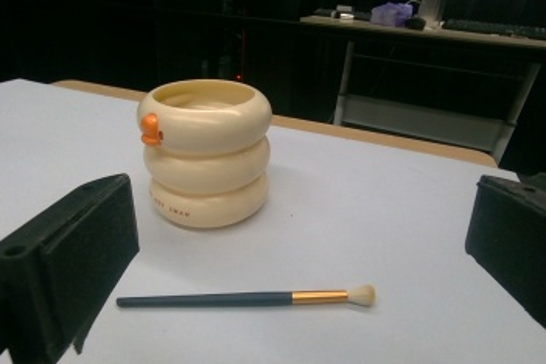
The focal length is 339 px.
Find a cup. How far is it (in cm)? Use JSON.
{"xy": [206, 155], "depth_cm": 23.4}
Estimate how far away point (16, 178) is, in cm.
32.8
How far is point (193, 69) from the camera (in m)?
1.629
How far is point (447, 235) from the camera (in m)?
0.280
